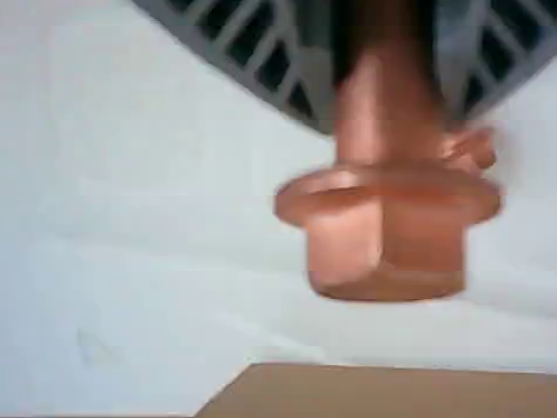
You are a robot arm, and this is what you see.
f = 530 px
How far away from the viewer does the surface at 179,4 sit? 7.1 cm
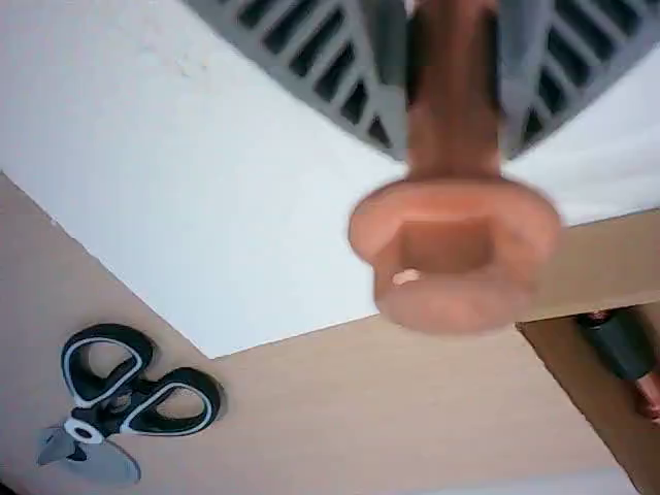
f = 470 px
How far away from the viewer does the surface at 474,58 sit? 7.8 cm
